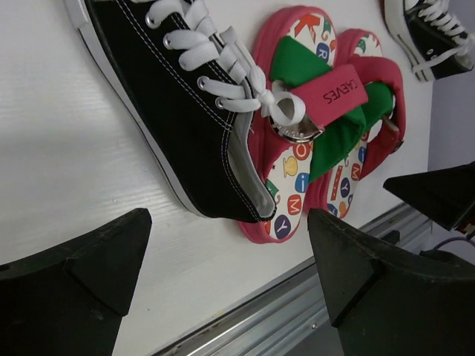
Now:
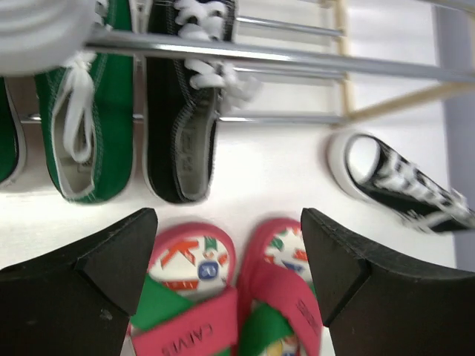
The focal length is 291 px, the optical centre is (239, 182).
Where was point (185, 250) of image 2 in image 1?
[311, 24]
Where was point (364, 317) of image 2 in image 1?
on the gripper
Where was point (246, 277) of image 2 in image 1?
hidden
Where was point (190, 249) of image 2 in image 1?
[313, 25]
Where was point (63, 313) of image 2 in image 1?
on the gripper
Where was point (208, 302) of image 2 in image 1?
[346, 64]
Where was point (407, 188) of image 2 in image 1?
[440, 20]
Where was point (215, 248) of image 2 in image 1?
[329, 32]
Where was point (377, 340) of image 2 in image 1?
on the gripper
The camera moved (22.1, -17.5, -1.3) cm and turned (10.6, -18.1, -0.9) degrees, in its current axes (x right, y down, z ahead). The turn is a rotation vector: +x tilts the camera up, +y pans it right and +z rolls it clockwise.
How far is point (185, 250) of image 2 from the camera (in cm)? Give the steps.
In image 1: (311, 24)
Lens distortion: small
Without the rotation = (311, 24) rotated by (-10.6, 18.1, 0.9) degrees = (412, 74)
Shift in x = 412 - 185 = 227 px
Pixels from centre = 412 - 239 = 173 px
Depth = (focal length * move right - pixels from centre * move ahead) / shift = (291 * 22.1 - 173 * (-1.3)) / 227 = (6431.1 - (-224.9)) / 227 = 6656 / 227 = 29.3 cm
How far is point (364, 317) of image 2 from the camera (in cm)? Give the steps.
In image 1: it moves with the camera, so can't triangulate
Depth by eye ~ 8.0 cm
